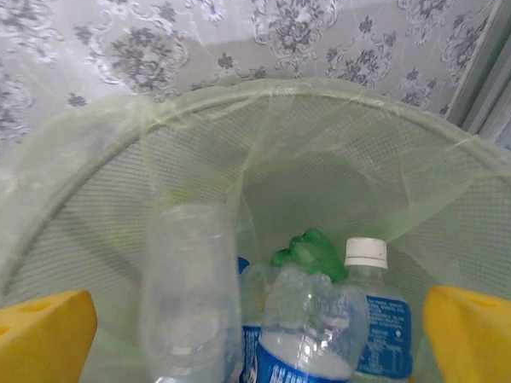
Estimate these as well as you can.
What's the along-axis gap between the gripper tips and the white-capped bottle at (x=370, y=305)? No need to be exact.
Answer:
0.09 m from the fingertips.
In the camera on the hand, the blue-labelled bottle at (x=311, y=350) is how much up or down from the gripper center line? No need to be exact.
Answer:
Estimate: 0.08 m down.
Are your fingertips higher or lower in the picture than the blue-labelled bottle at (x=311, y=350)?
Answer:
The fingertips are higher in the picture.
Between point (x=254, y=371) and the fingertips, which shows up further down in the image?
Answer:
Point (x=254, y=371) is further down in the image.
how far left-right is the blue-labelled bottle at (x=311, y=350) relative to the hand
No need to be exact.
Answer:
Roughly 0.03 m to the right for the blue-labelled bottle at (x=311, y=350).
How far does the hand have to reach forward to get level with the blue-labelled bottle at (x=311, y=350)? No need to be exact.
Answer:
About 0.05 m along the axis.
